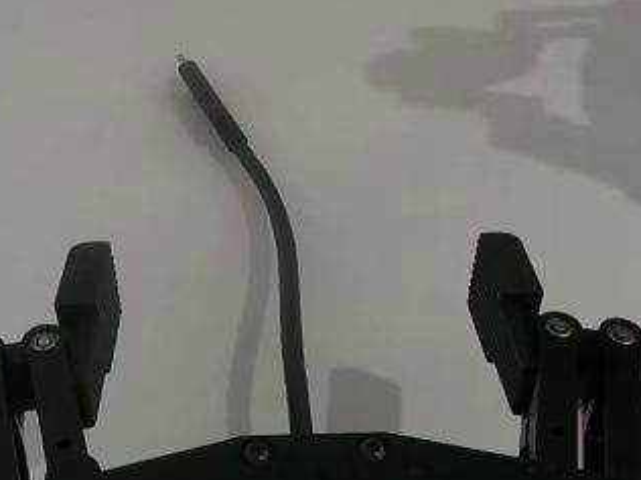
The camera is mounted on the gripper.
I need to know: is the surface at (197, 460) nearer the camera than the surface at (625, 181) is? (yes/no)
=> yes
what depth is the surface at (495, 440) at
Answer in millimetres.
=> ~191 mm
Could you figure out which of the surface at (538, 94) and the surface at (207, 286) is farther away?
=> the surface at (538, 94)
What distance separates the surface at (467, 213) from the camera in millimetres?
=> ~231 mm
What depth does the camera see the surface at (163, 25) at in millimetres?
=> ~279 mm
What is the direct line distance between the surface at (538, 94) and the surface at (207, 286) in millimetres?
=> ~127 mm
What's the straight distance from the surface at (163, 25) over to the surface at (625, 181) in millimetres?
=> ~161 mm
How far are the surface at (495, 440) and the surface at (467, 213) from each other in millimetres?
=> ~68 mm
